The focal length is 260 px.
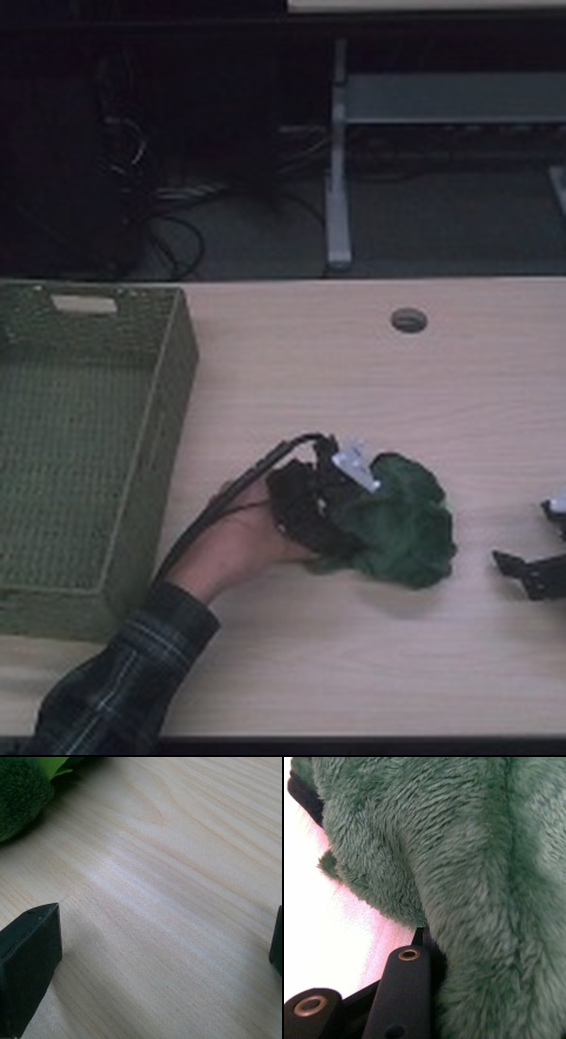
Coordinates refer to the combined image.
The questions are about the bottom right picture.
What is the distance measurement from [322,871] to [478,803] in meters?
0.10

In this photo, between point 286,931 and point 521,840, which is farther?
point 286,931

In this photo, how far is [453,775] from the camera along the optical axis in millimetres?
72

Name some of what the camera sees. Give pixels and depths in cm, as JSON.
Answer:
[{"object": "plush toy", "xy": [499, 875], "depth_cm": 6.5}]

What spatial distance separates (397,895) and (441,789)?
0.04m

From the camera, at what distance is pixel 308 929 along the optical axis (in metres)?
0.13

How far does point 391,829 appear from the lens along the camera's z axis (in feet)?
0.27

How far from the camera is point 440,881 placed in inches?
2.83

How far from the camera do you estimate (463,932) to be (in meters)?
0.07

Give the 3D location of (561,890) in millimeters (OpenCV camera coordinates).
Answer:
(37, -2, 64)

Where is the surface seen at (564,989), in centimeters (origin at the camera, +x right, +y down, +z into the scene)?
(3.5, 2.3, 5.9)

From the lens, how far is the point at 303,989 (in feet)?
0.41

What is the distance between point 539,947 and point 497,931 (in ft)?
0.04

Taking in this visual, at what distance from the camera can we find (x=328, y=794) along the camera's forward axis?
3.44 inches

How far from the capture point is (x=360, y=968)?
125mm

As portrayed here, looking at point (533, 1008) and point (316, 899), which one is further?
point (316, 899)

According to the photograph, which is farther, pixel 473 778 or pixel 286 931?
pixel 286 931

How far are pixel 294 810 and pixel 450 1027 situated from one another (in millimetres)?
139
